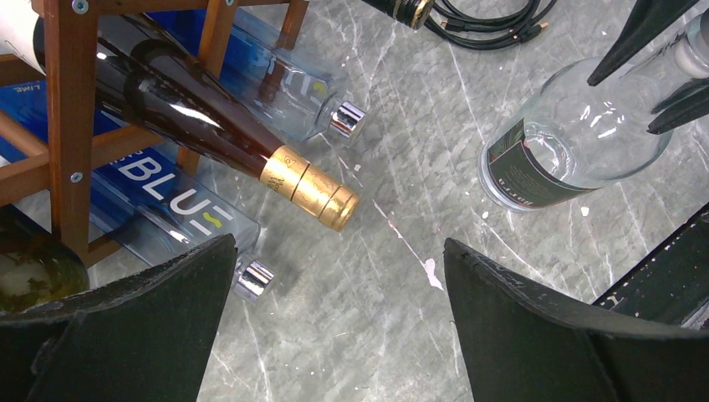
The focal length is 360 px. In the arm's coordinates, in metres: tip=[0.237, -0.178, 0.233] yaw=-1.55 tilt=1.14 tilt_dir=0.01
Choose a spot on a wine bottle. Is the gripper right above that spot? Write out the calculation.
Wine bottle: at (158, 92)
Spot straight below the gripper: (343, 275)
Gap right in the picture ≈ -0.119 m
Gap up in the picture ≈ 0.103 m
Picture right, in the arm's axes = (cos(yaw), sin(yaw)) = (cos(-1.55), sin(-1.55)) = (0.021, -1.000)
Picture up, in the arm's axes = (-sin(yaw), cos(yaw)) = (1.000, 0.021)
Move = gap right · picture right + gap up · picture up = -0.119 · (0.021, -1.000) + 0.103 · (1.000, 0.021) = (0.101, 0.121) m
New position = tip + move = (0.237, -0.178) + (0.101, 0.121) = (0.338, -0.057) m
Distance to move = √(0.101² + 0.121²) = 0.158 m
Lined up (within 0.02 m)? 0.158 ≥ 0.02, so no
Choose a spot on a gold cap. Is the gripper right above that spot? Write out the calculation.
Gold cap: at (291, 176)
Spot straight below the gripper: (343, 275)
Gap right in the picture ≈ -0.033 m
Gap up in the picture ≈ 0.053 m
Picture right, in the arm's axes = (cos(yaw), sin(yaw)) = (cos(-1.55), sin(-1.55)) = (0.021, -1.000)
Picture up, in the arm's axes = (-sin(yaw), cos(yaw)) = (1.000, 0.021)
Move = gap right · picture right + gap up · picture up = -0.033 · (0.021, -1.000) + 0.053 · (1.000, 0.021) = (0.052, 0.034) m
New position = tip + move = (0.237, -0.178) + (0.052, 0.034) = (0.289, -0.144) m
Distance to move = √(0.052² + 0.034²) = 0.062 m
Lined up (within 0.02 m)? 0.062 ≥ 0.02, so no
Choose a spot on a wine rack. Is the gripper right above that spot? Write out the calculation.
Wine rack: at (60, 162)
Spot straight below the gripper: (343, 275)
Gap right in the picture ≈ -0.164 m
Gap up in the picture ≈ 0.052 m
Picture right, in the arm's axes = (cos(yaw), sin(yaw)) = (cos(-1.55), sin(-1.55)) = (0.021, -1.000)
Picture up, in the arm's axes = (-sin(yaw), cos(yaw)) = (1.000, 0.021)
Move = gap right · picture right + gap up · picture up = -0.164 · (0.021, -1.000) + 0.052 · (1.000, 0.021) = (0.049, 0.165) m
New position = tip + move = (0.237, -0.178) + (0.049, 0.165) = (0.286, -0.013) m
Distance to move = √(0.049² + 0.165²) = 0.172 m
Lined up (within 0.02 m)? 0.172 ≥ 0.02, so no
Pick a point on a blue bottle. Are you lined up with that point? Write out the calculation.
Blue bottle: at (287, 84)
Spot straight below the gripper: (343, 275)
Gap right in the picture ≈ -0.048 m
Gap up in the picture ≈ 0.148 m
Picture right, in the arm's axes = (cos(yaw), sin(yaw)) = (cos(-1.55), sin(-1.55)) = (0.021, -1.000)
Picture up, in the arm's axes = (-sin(yaw), cos(yaw)) = (1.000, 0.021)
Move = gap right · picture right + gap up · picture up = -0.048 · (0.021, -1.000) + 0.148 · (1.000, 0.021) = (0.147, 0.051) m
New position = tip + move = (0.237, -0.178) + (0.147, 0.051) = (0.384, -0.127) m
Distance to move = √(0.147² + 0.051²) = 0.156 m
Lined up (within 0.02 m)? 0.156 ≥ 0.02, so no
